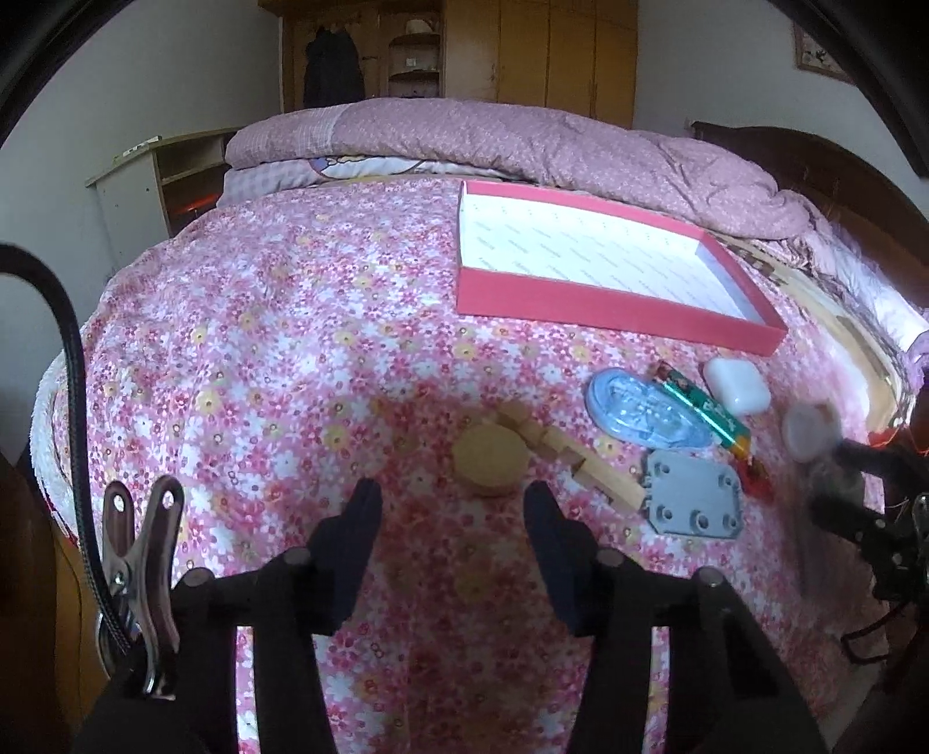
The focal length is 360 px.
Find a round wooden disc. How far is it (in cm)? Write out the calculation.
Location: (490, 459)
Edges: (453, 443), (525, 476)
Apparent span = √((525 - 453)² + (476 - 443)²) = 79 px
True span ≈ 3.3 cm
Distance from the camera = focal length · true span / apparent span = 360 · 3.3 / 79 = 15.0 cm
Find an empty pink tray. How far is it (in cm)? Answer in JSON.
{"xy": [615, 305], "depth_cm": 19.2}
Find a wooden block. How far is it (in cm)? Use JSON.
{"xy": [584, 468], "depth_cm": 14.4}
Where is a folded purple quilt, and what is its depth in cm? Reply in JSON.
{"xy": [522, 138], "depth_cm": 62.1}
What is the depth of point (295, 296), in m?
0.22
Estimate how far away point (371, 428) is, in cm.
16.0
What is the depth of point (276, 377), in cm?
17.5
